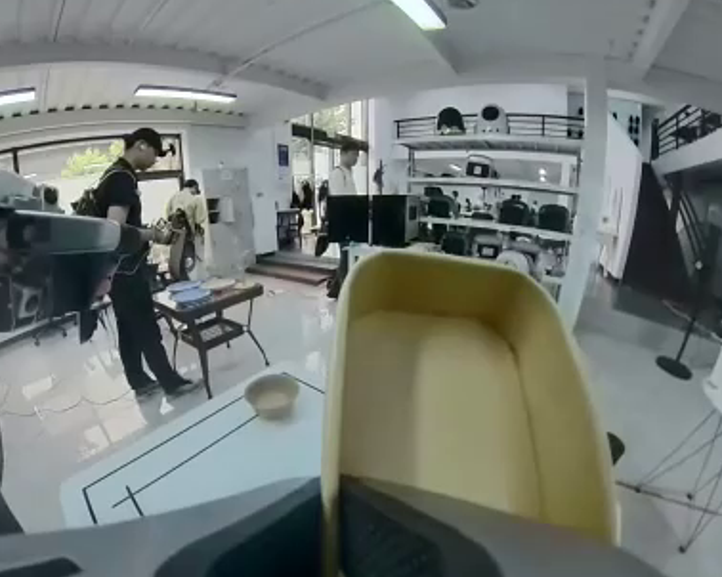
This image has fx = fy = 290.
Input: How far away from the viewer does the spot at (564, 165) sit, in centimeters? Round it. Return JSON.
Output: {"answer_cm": 684}
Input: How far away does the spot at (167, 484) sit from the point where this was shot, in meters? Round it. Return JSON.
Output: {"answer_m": 0.34}
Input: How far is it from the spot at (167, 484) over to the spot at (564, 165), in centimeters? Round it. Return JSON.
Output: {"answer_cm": 947}
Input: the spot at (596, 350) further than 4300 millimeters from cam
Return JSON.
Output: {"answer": false}
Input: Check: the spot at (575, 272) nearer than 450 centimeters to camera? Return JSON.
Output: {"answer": true}
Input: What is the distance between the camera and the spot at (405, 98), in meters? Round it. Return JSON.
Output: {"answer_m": 7.85}
